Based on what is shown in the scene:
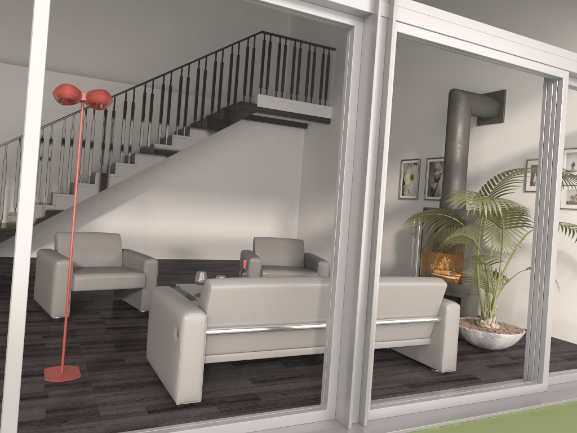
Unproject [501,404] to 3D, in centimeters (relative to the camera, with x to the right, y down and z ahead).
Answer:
(133, 129, 312)

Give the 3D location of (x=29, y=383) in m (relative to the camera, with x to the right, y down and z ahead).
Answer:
(-1.54, 1.10, 2.96)

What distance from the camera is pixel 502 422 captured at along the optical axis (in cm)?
290

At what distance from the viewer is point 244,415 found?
8.37 ft

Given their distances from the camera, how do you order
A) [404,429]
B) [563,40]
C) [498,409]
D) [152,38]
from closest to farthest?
[404,429], [498,409], [563,40], [152,38]

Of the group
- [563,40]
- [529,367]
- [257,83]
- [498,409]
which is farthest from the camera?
[257,83]

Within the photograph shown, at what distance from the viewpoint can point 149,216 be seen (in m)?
8.80

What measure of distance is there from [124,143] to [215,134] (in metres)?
1.65

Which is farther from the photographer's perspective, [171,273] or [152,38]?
[152,38]

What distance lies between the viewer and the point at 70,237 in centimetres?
503

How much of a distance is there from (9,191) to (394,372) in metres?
6.76

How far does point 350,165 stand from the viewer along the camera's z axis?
2.73 meters

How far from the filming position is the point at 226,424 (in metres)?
2.44

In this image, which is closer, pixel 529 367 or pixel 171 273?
pixel 529 367

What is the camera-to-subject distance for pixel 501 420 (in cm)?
291

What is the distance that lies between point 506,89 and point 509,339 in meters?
2.99

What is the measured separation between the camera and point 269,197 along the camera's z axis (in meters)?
9.85

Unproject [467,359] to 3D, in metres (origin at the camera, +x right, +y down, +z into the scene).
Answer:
(1.47, 1.33, 4.10)

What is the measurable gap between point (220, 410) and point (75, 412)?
2.48 feet

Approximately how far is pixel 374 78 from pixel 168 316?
5.90ft

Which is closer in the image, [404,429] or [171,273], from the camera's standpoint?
[404,429]

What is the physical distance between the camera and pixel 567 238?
199 inches

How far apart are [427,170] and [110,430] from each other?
5457mm
